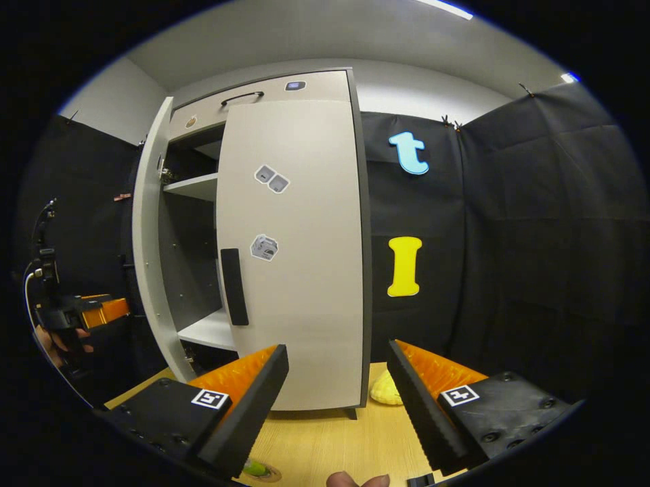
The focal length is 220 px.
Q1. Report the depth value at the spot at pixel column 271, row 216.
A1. about 36.3 cm

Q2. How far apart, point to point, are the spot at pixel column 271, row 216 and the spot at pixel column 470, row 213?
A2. about 104.2 cm

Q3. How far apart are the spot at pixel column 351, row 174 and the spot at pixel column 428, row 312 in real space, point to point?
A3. about 97.5 cm

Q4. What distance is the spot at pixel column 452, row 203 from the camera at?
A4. about 98.5 cm

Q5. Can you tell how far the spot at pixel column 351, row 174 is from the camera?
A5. about 36.9 cm

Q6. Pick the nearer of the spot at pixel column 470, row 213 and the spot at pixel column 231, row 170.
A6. the spot at pixel column 231, row 170

